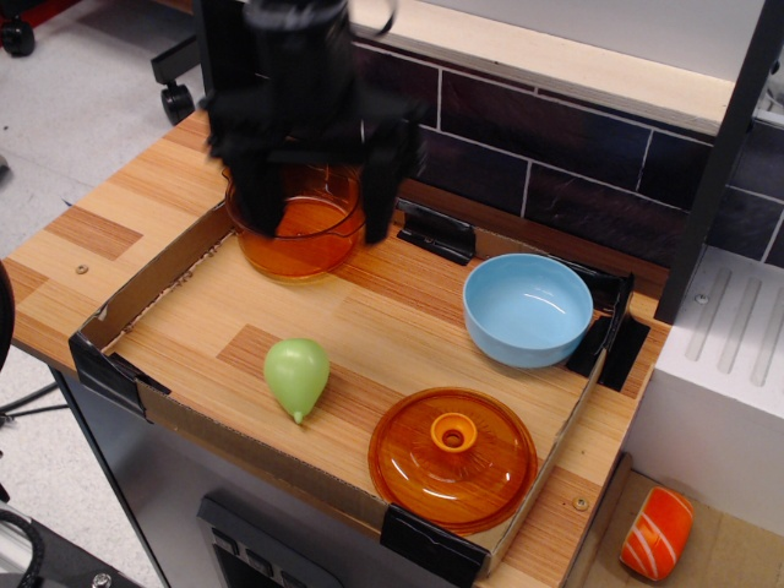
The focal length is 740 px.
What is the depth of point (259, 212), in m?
0.351
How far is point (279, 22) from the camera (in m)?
0.278
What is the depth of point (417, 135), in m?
0.320
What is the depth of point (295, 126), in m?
0.313
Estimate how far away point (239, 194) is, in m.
0.344
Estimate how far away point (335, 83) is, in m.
0.305
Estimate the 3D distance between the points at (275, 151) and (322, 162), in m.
0.022
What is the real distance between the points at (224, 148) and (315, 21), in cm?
7.7
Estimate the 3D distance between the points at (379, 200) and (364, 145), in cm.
2.5
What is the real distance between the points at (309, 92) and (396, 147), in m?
0.044
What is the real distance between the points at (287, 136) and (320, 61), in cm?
5.3
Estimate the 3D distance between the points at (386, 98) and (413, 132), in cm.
2.0
